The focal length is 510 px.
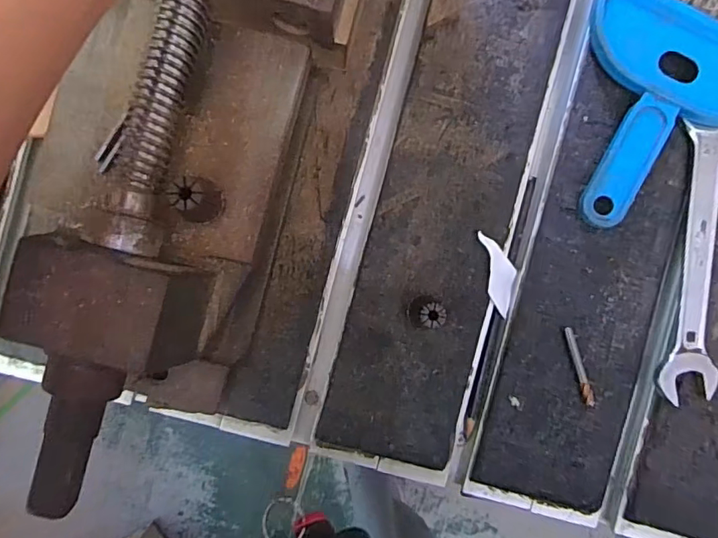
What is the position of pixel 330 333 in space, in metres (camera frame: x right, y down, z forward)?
(-0.018, 0.042, 0.331)

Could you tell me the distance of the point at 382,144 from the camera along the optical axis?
327 mm

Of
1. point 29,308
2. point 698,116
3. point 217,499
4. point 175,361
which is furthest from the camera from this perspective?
point 217,499

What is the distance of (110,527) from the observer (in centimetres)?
106.4

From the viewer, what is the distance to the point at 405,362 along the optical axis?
1.014ft

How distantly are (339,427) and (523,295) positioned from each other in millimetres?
139

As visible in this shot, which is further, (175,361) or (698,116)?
(698,116)

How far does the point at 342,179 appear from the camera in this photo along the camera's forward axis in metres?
0.309

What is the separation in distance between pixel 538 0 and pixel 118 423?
1.059 metres

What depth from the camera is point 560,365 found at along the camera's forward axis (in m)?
0.313

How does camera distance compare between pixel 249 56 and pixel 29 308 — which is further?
pixel 249 56

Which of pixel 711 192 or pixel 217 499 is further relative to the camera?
pixel 217 499

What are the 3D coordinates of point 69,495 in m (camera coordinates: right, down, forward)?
(-0.124, 0.097, 0.216)

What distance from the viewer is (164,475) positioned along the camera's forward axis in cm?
106.1

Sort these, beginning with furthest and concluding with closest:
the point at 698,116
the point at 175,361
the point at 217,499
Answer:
1. the point at 217,499
2. the point at 698,116
3. the point at 175,361

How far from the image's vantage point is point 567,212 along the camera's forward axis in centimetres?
31.4

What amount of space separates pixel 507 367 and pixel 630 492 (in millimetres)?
112

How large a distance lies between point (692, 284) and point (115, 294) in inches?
12.48

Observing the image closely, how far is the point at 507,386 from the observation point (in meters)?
0.313

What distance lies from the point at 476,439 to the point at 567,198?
15.9 centimetres

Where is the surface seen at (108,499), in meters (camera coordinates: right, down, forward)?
(-0.528, 0.486, 1.060)

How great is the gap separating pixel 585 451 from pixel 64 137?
33.5cm

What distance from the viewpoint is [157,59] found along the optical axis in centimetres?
21.6
